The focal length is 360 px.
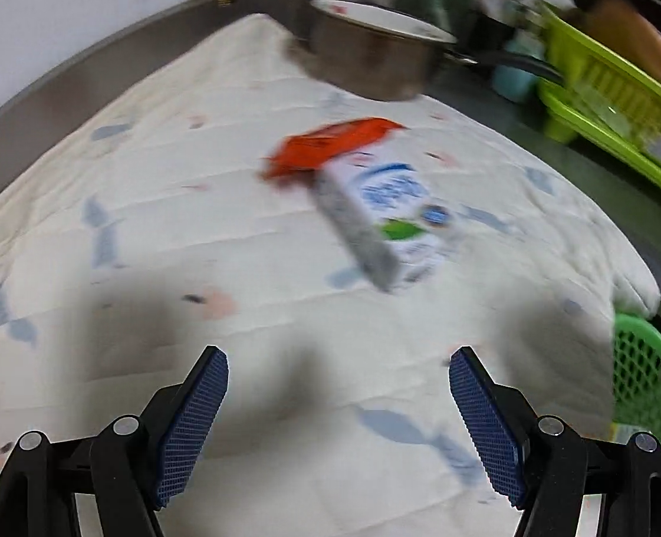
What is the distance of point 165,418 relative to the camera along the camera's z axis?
0.257 ft

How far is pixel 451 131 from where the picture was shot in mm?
392

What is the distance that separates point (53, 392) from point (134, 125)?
10.05 inches

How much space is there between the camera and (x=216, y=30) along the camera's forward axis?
14.11 inches

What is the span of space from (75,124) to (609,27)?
2.131ft

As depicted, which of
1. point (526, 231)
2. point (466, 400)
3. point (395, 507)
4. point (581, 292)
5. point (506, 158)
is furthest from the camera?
point (506, 158)

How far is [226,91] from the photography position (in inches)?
15.02

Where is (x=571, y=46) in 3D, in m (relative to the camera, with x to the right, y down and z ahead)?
(0.314, -0.289, 0.332)

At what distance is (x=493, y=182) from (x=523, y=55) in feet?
0.674

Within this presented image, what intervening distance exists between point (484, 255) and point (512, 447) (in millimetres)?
241

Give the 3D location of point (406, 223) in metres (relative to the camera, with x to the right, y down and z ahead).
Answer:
(0.051, -0.030, 0.238)

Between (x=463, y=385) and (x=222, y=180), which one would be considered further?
(x=222, y=180)

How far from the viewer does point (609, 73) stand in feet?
1.067

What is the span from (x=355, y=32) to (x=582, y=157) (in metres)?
0.385

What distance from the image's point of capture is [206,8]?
1.059 ft

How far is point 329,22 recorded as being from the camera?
0.352 meters

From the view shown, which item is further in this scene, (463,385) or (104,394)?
(104,394)

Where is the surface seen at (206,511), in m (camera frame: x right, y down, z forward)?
(-0.069, 0.135, 0.160)

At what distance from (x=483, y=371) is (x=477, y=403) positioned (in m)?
0.011

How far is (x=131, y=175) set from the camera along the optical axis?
29.2 cm

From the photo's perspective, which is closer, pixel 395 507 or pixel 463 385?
pixel 463 385

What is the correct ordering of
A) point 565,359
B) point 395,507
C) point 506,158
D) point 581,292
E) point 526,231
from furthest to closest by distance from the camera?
point 506,158
point 526,231
point 581,292
point 565,359
point 395,507

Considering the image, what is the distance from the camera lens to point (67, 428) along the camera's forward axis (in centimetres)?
16.8
